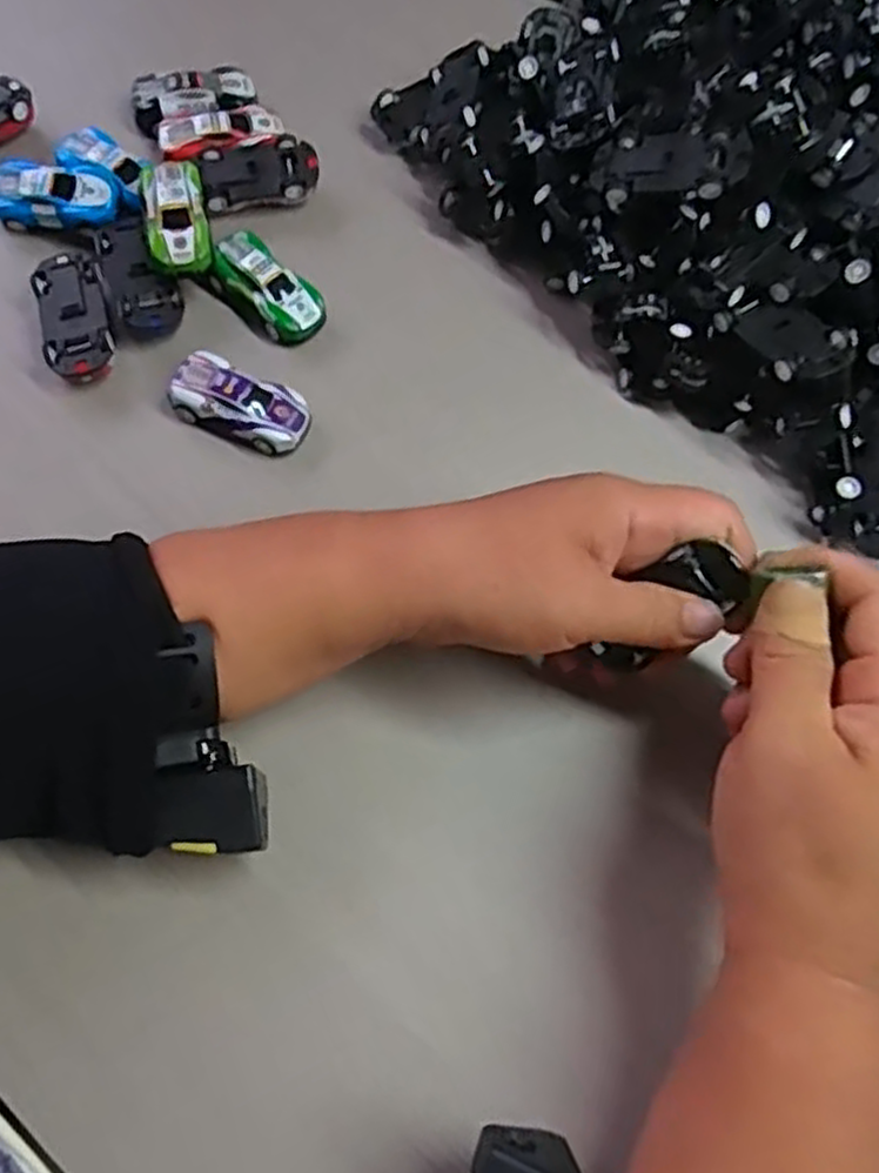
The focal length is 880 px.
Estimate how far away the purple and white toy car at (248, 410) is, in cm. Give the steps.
Endpoints: (172, 376), (306, 436)
Real size ≈ 6.6 cm
Size in the image = √((306 - 172)² + (436 - 376)²) = 147 px
Distance from the camera = focal length × real size / size in the image = 880 × 6.6 / 147 = 39.5 cm
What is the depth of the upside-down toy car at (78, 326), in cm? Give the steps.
Endpoints: (62, 253), (85, 383)
Real size ≈ 6.2 cm
Size in the image = √((85 - 62)² + (383 - 253)²) = 132 px
Distance from the camera = focal length × real size / size in the image = 880 × 6.2 / 132 = 41.3 cm
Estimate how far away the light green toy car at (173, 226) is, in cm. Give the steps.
Endpoints: (167, 161), (183, 277)
Real size ≈ 5.5 cm
Size in the image = √((183 - 167)² + (277 - 161)²) = 117 px
Distance from the camera = focal length × real size / size in the image = 880 × 5.5 / 117 = 41.4 cm
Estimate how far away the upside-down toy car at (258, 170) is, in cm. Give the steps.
Endpoints: (202, 190), (319, 163)
Real size ≈ 6.1 cm
Size in the image = √((319 - 202)² + (190 - 163)²) = 120 px
Distance from the camera = focal length × real size / size in the image = 880 × 6.1 / 120 = 44.7 cm
